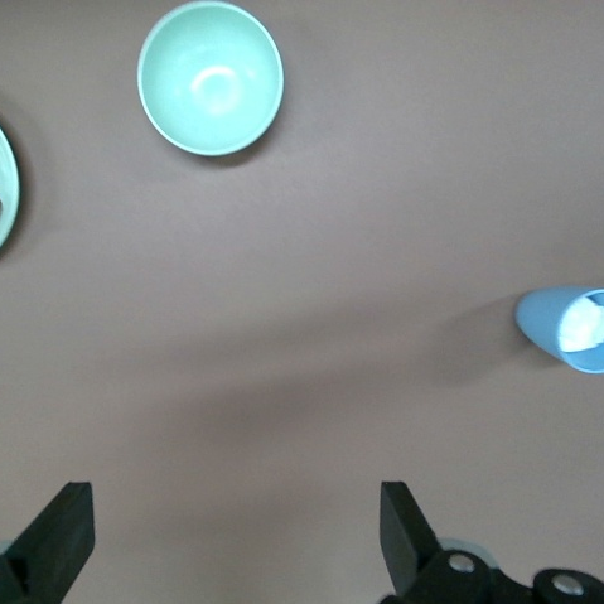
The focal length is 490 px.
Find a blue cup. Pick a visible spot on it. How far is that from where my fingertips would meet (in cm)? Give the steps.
Where the fingertips would meet: pixel (238, 492), depth ~ 16.4 cm
Blue cup: pixel (544, 308), depth ~ 47.8 cm
Forward = object depth - fingertip depth = 47.8 - 16.4 = 31.4 cm
Right of the fingertips ~ 28.2 cm
Down from the fingertips ~ -6.2 cm
Straight-line distance = sqrt(forward**2 + right**2 + down**2) = sqrt(31.4**2 + 28.2**2 + (-6.2)**2) = 42.7 cm
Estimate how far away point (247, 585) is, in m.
0.59
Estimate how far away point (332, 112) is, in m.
0.51
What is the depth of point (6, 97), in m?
0.50
